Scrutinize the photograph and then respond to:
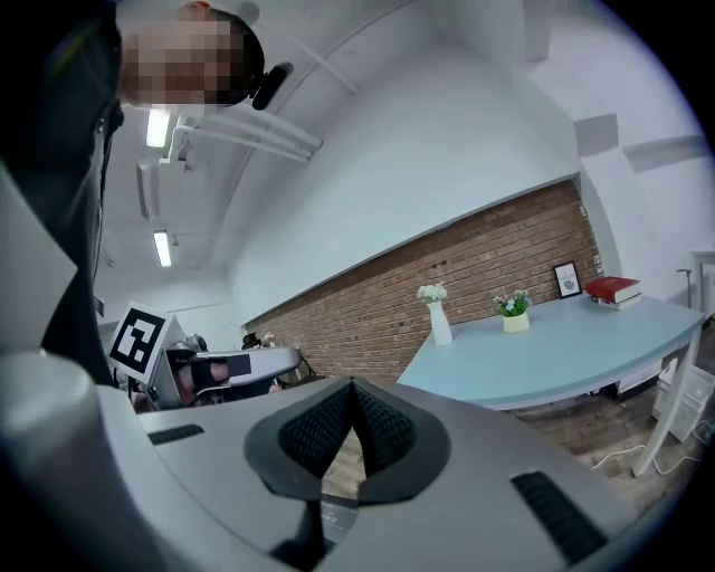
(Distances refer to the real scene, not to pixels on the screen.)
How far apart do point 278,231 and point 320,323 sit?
4.220 feet

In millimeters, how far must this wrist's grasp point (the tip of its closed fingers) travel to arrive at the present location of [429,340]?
1103

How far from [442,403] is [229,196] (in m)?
2.988

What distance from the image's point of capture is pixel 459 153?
79.0cm

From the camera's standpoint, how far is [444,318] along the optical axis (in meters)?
0.879

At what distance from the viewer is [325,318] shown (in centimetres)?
196.2

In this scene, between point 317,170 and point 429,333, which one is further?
point 317,170

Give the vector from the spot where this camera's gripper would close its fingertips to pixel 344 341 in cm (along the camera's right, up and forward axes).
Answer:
(-8.8, -50.1, 175.0)

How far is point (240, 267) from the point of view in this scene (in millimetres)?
2984

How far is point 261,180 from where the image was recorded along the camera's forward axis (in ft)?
6.272

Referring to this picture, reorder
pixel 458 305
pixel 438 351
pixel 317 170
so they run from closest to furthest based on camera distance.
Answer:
pixel 438 351 < pixel 458 305 < pixel 317 170

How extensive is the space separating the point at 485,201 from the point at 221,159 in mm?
2635

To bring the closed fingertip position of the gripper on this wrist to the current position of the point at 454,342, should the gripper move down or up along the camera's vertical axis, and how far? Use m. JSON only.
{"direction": "down", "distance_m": 0.235}

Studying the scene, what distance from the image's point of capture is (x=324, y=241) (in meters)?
1.577

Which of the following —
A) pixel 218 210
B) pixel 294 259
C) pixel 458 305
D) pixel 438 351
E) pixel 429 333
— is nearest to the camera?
pixel 438 351

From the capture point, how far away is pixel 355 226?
1347mm

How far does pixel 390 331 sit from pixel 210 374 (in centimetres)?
147.6

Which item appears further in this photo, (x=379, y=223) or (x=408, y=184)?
(x=379, y=223)

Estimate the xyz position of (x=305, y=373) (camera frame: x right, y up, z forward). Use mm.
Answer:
(-698, -1199, 2295)

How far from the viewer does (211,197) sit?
181.7 cm

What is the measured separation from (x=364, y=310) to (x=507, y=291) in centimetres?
118.0

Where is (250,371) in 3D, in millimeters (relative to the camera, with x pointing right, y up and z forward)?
(-93, -72, 131)

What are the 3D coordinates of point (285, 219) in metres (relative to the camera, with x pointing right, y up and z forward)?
(-0.820, 0.882, 1.874)

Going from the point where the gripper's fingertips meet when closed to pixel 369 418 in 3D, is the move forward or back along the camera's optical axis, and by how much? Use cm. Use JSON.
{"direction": "back", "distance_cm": 2.4}

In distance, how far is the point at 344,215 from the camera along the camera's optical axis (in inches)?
54.61

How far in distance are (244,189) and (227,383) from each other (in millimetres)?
2795

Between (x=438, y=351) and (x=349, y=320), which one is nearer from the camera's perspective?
(x=438, y=351)
